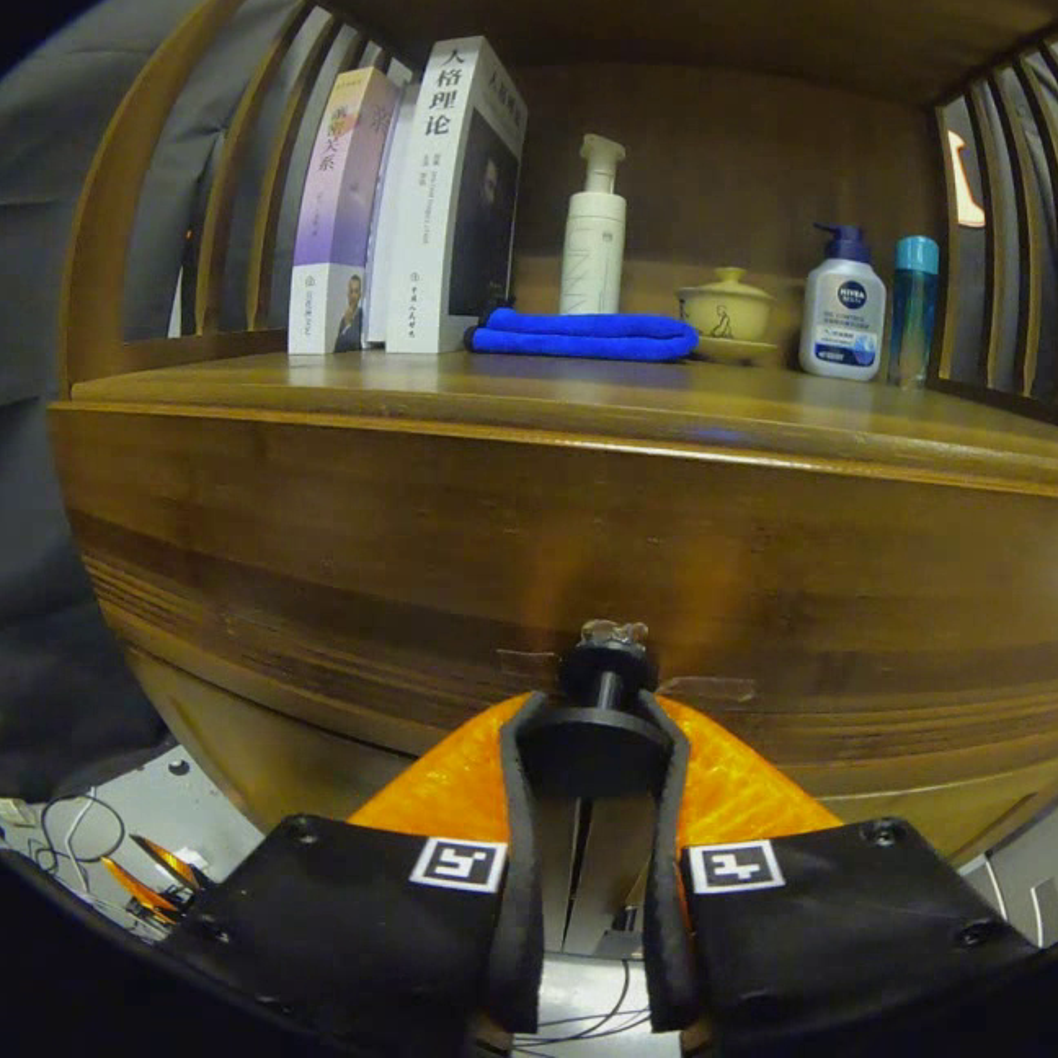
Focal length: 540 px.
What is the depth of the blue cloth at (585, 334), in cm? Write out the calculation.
True size ≈ 13.4 cm
Edge pixels: (476, 329), (696, 341)
Apparent size = √((696 - 476)² + (341 - 329)²) = 220 px
Distance from the camera = focal length × true size / apparent size = 540 × 13.4 / 220 = 32.9 cm
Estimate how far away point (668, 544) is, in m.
0.131
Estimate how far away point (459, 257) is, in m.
0.294
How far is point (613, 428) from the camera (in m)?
0.126
